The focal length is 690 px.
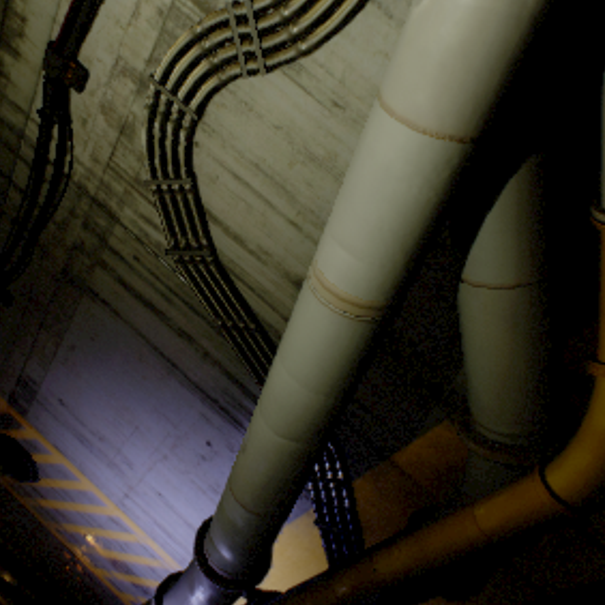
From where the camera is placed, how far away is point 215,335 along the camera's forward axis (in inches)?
229

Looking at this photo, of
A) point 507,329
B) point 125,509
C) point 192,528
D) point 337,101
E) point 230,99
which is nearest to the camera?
point 507,329

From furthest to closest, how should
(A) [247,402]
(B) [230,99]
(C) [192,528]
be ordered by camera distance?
1. (C) [192,528]
2. (A) [247,402]
3. (B) [230,99]

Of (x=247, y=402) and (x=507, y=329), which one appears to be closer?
(x=507, y=329)

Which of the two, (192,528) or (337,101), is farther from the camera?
(192,528)

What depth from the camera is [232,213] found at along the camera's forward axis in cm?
504

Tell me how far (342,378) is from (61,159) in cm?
317

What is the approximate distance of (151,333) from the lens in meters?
6.21

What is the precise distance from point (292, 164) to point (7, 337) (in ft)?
14.9

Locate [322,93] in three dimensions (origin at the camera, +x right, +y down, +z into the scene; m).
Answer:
(0.10, -1.28, 4.24)

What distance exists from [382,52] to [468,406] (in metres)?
2.10

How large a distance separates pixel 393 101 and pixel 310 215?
6.44 feet

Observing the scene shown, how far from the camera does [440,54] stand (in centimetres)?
263

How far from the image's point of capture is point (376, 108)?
9.67 ft

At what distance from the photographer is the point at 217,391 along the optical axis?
621cm

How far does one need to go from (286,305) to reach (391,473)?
164cm

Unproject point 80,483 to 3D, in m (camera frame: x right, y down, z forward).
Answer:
(-2.85, 2.30, 8.42)

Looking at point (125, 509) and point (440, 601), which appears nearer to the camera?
point (440, 601)

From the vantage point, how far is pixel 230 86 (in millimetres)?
4481

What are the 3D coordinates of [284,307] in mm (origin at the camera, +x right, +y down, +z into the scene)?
(-176, 36, 5312)

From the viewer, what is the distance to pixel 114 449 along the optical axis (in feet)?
24.9

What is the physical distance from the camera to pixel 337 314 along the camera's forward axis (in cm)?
349

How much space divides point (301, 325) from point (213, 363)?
2.50 m
